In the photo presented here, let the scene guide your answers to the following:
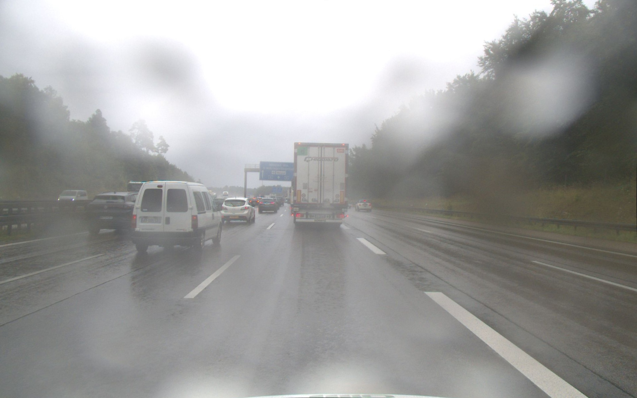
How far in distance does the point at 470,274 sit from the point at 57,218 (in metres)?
17.5

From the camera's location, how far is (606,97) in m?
36.2

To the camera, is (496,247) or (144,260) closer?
(144,260)

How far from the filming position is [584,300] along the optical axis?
328 inches

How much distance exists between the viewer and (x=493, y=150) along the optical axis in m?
62.0

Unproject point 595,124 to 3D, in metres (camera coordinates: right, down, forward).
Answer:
(21.30, -5.31, 41.96)

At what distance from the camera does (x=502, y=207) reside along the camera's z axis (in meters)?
43.7

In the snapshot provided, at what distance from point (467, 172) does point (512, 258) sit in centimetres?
6611

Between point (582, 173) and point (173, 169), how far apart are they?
127ft

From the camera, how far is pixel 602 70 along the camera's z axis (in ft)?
115

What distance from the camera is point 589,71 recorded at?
122ft

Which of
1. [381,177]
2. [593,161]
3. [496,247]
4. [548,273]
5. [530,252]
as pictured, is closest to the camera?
[548,273]

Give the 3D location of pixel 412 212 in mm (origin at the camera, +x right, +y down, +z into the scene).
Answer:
(11187, 2052, 67334)

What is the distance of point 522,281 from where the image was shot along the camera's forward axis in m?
10.3

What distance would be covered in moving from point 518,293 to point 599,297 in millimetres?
1224

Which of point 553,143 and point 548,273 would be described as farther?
point 553,143

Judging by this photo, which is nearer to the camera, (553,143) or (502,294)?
(502,294)

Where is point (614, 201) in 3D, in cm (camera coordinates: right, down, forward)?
(1600, 32, 2944)

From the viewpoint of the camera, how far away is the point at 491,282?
10.1 m

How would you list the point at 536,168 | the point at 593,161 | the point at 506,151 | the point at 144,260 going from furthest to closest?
the point at 506,151 → the point at 536,168 → the point at 593,161 → the point at 144,260

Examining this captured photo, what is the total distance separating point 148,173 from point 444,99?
2573 inches

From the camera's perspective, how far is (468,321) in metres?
6.77

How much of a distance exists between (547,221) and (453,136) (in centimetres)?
4239
